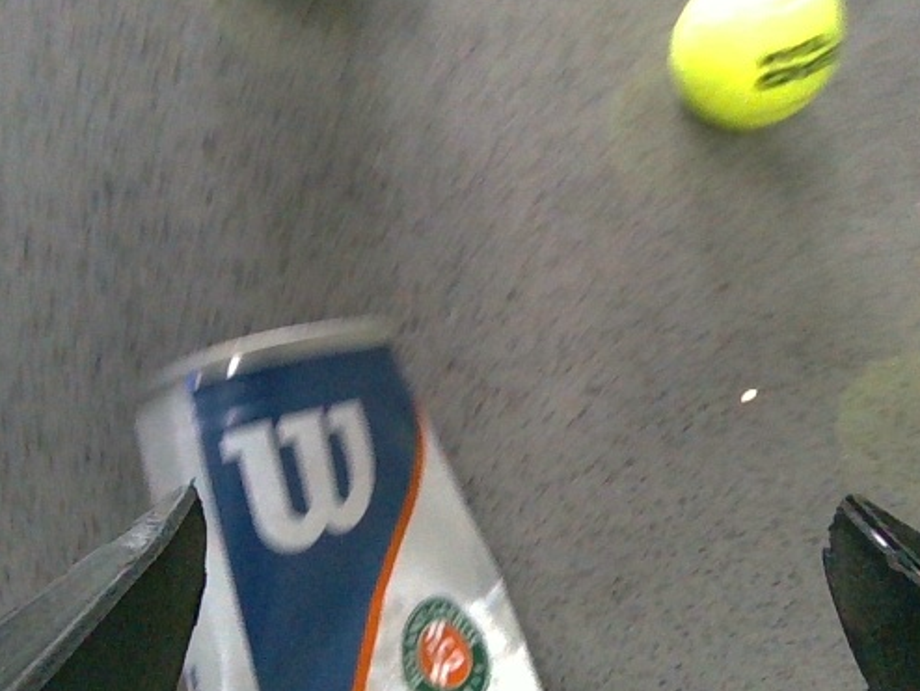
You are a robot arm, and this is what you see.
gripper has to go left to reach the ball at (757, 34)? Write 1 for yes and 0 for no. 0
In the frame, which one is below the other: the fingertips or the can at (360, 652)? The can at (360, 652)
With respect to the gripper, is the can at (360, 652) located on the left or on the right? Left
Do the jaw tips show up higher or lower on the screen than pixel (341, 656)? Higher
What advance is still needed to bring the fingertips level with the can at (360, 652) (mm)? ~42 mm
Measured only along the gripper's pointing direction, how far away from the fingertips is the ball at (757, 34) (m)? ~0.241 m
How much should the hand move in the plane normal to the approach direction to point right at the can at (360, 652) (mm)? 29 mm to the left / 84 mm down
